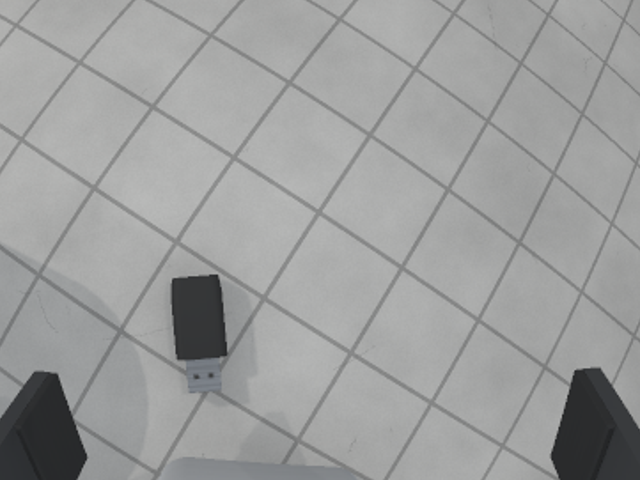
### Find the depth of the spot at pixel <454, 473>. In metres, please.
It's 0.203 metres away.

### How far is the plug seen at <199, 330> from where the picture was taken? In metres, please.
Estimated at 0.187 metres.

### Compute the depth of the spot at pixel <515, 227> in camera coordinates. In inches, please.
I'd estimate 8.8 inches.

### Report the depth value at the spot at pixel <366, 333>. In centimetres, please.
20.6 centimetres or so.

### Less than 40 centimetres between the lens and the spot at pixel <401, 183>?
yep

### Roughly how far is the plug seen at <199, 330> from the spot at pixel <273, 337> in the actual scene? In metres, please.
Estimated: 0.029 metres.

